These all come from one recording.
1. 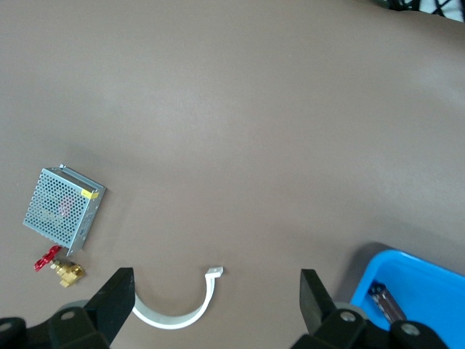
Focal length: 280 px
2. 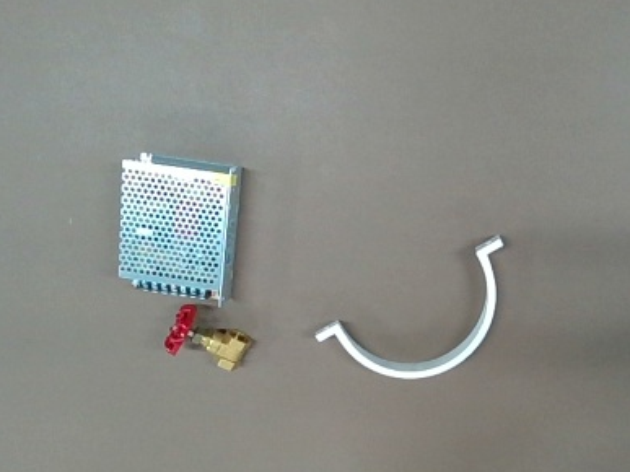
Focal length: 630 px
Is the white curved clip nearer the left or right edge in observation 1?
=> Left.
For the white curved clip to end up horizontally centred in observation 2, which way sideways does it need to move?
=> Left.
